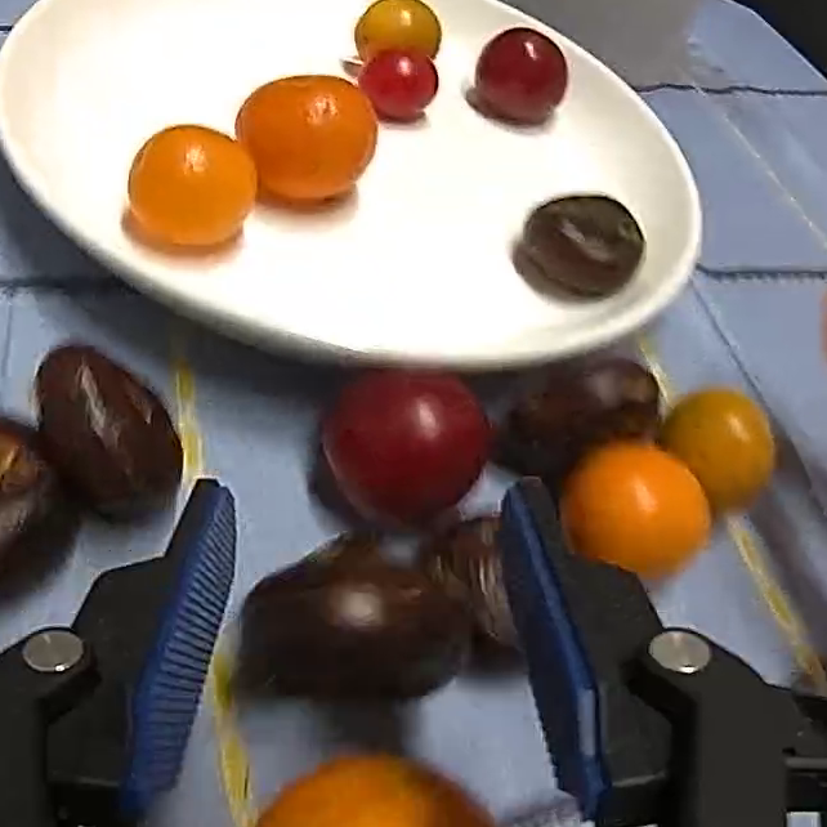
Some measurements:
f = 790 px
| length (the dark wrinkled fruit near 110,438) | 0.039 m |
| the white plate near 146,43 depth | 0.305 m |
